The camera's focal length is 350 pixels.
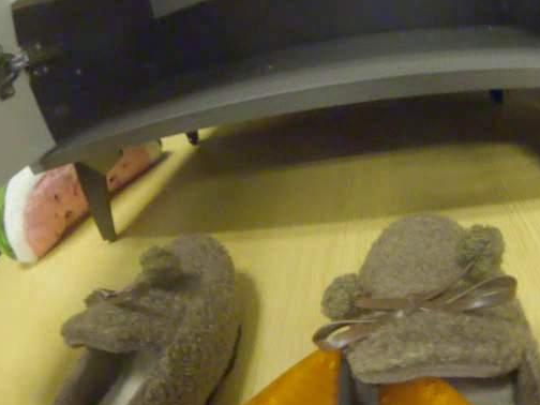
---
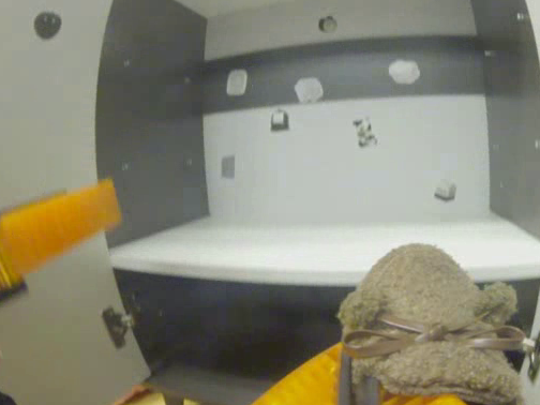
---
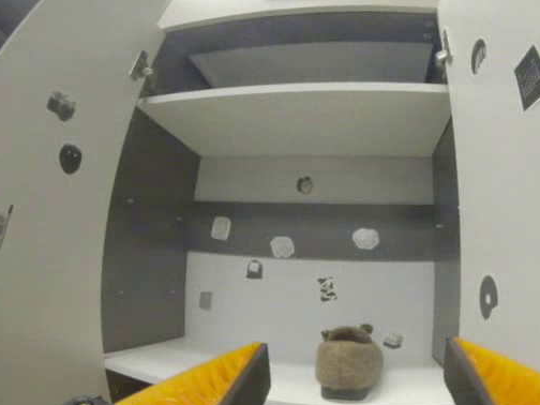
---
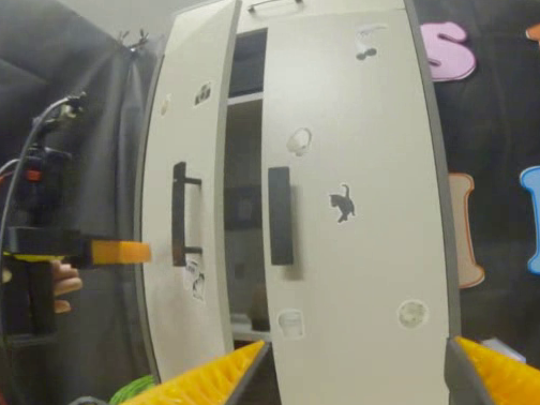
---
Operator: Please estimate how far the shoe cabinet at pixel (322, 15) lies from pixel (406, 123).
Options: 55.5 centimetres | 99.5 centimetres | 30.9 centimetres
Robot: 30.9 centimetres
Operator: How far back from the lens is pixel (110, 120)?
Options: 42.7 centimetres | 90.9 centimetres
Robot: 90.9 centimetres
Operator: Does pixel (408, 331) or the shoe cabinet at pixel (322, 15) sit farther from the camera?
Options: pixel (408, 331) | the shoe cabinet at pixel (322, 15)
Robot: the shoe cabinet at pixel (322, 15)
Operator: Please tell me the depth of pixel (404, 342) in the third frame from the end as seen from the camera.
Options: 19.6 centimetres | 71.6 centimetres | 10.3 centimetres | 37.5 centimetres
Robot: 10.3 centimetres
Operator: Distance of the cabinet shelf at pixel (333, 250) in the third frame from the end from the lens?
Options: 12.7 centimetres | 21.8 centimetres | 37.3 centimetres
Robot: 37.3 centimetres
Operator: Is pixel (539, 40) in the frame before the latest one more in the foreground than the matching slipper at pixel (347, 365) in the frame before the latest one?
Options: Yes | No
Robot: Yes
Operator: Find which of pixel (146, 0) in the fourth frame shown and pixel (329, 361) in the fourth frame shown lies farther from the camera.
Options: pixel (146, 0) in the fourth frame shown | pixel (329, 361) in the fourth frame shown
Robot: pixel (146, 0) in the fourth frame shown
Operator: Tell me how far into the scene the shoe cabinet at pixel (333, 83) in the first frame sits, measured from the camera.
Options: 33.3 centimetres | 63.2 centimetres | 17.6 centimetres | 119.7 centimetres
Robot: 17.6 centimetres
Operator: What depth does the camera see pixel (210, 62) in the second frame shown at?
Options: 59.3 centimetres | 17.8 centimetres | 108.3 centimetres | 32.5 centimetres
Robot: 59.3 centimetres
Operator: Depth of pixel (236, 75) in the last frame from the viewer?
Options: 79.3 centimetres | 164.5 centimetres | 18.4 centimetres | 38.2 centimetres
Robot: 79.3 centimetres
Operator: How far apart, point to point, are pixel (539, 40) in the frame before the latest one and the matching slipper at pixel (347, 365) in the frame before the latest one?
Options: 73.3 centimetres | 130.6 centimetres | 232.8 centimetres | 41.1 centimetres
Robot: 41.1 centimetres
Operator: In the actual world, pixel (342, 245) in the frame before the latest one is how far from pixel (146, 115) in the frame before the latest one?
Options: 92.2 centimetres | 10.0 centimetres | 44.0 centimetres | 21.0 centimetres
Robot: 44.0 centimetres
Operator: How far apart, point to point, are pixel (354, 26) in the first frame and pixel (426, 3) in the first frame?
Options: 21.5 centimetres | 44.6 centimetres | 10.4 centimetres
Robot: 10.4 centimetres
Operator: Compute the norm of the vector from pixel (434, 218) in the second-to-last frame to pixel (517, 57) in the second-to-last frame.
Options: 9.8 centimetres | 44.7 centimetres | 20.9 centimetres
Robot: 44.7 centimetres
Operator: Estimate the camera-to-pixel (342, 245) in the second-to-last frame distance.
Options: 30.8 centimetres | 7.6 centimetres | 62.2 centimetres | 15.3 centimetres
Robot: 62.2 centimetres
